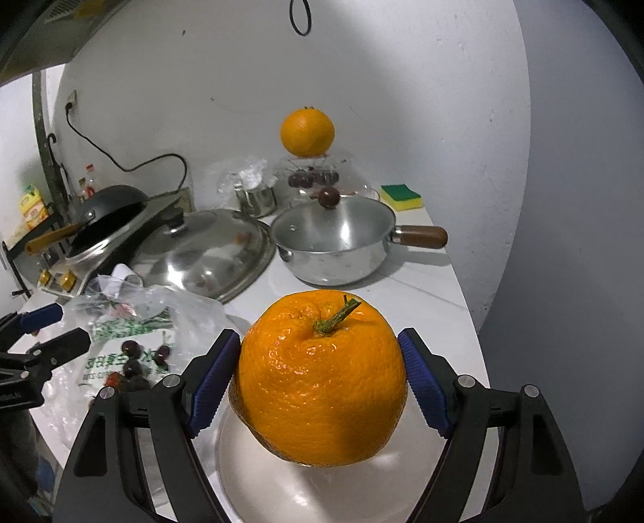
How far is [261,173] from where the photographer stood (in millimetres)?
464

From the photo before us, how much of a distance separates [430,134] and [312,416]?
56.4cm

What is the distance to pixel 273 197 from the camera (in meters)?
0.533

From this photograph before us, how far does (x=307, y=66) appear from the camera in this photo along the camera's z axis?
1.342ft

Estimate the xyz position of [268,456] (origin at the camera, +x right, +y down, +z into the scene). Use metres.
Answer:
(-0.039, 0.148, 0.145)

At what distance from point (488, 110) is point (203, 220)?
642 millimetres

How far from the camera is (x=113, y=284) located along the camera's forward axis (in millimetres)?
266

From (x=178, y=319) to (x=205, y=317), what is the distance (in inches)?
1.34

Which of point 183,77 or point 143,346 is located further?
point 183,77

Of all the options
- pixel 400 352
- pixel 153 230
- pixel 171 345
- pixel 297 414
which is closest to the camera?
pixel 297 414

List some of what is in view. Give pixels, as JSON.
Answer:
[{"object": "white round plate", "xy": [282, 491]}]

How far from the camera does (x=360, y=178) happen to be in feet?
1.791

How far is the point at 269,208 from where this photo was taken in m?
0.537

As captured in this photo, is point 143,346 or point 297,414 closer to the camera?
point 297,414

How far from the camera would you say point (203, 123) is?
1.683 feet

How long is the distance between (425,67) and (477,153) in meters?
0.231

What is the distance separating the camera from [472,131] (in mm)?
422

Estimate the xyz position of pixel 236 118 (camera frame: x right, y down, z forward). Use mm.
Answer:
(-199, -349, 500)
